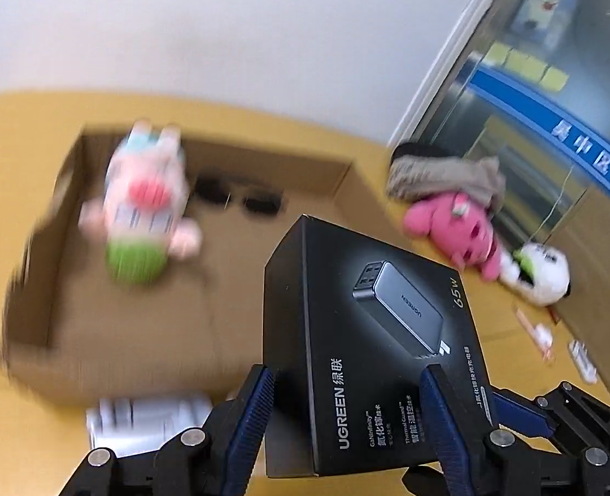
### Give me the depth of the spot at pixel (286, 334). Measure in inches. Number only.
4.7

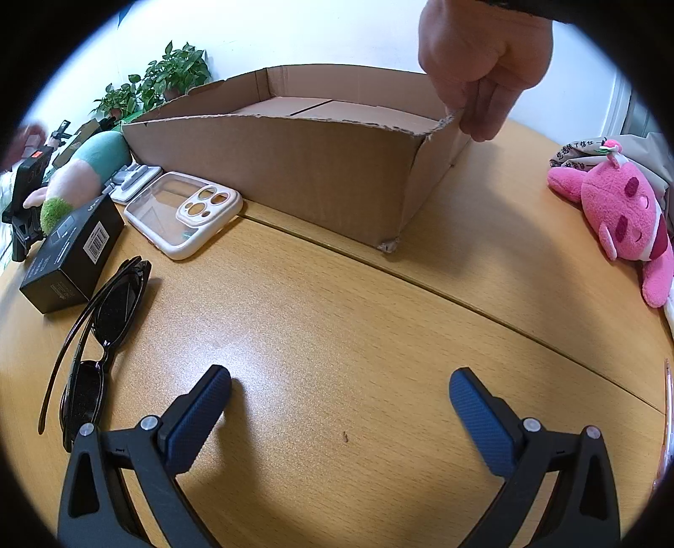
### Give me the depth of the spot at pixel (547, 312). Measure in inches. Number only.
5.3

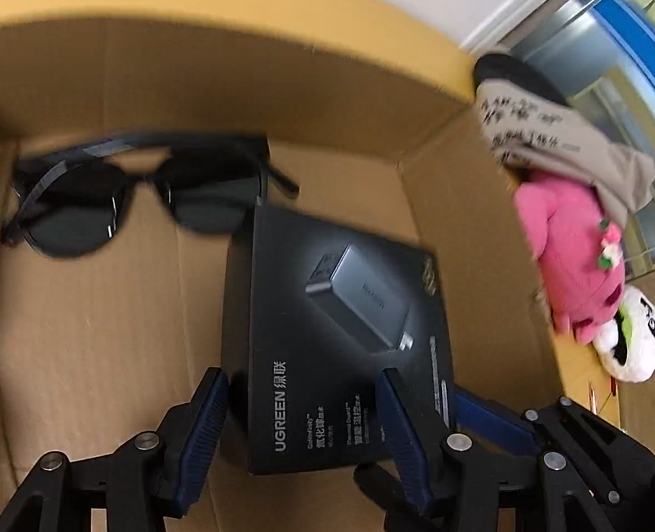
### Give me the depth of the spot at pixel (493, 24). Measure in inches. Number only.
23.0

